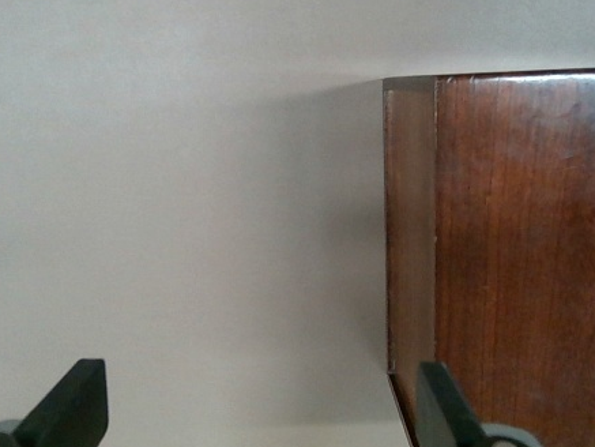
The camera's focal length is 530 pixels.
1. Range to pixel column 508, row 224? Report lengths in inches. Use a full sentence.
The camera is separated from pixel column 508, row 224 by 14.9 in.
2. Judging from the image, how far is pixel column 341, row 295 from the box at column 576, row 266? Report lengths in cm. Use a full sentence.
As the crow flies, pixel column 341, row 295 to the box at column 576, row 266 is 28.2 cm.
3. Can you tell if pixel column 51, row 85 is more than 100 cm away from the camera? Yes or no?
no
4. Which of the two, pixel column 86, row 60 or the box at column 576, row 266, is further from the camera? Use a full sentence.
Between the box at column 576, row 266 and pixel column 86, row 60, the one that lies farther from the camera is pixel column 86, row 60.
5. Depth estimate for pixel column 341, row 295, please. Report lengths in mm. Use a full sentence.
From the lens, pixel column 341, row 295 is about 618 mm away.
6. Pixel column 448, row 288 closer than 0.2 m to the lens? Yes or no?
no
